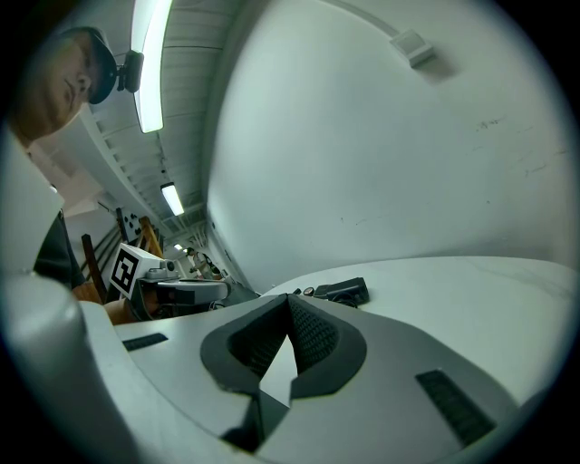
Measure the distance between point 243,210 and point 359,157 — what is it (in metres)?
1.137

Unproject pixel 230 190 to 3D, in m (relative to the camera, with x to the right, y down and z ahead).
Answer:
(-0.625, -0.416, 1.347)

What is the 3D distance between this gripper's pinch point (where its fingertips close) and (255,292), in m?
3.006

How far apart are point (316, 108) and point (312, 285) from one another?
0.757 m

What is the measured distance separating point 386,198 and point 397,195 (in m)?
0.038

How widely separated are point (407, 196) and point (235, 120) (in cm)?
112.4

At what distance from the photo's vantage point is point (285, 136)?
1.886ft

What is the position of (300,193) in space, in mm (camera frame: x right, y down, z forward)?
(53, -185, 674)

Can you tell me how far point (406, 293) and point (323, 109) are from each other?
2.182ft

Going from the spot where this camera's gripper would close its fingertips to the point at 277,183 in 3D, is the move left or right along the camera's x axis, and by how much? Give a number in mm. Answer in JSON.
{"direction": "left", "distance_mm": 63}

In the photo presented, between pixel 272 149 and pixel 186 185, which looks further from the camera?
pixel 186 185

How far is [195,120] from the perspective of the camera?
3.643ft

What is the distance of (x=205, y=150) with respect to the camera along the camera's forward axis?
60.08 inches

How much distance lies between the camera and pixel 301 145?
54.3 cm

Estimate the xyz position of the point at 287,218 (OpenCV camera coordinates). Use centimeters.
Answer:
(-1.3, -7.0, 83.9)

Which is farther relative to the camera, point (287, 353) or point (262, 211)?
point (262, 211)

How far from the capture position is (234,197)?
1.345 m

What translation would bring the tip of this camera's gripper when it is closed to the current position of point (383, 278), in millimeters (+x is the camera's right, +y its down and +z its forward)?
(333, 115, 298)

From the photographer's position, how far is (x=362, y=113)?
0.323 meters

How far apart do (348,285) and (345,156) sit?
43.4 centimetres

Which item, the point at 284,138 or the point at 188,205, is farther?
the point at 188,205

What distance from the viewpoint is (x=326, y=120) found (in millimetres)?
412

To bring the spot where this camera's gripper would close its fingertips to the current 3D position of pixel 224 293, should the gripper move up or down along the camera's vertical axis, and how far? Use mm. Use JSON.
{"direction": "down", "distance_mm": 37}

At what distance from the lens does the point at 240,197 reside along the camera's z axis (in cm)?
122.2

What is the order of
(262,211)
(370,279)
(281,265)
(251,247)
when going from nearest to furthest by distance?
(370,279) → (262,211) → (281,265) → (251,247)

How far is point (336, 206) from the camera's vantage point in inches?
21.83

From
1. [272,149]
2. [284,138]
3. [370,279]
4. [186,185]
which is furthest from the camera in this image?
[186,185]
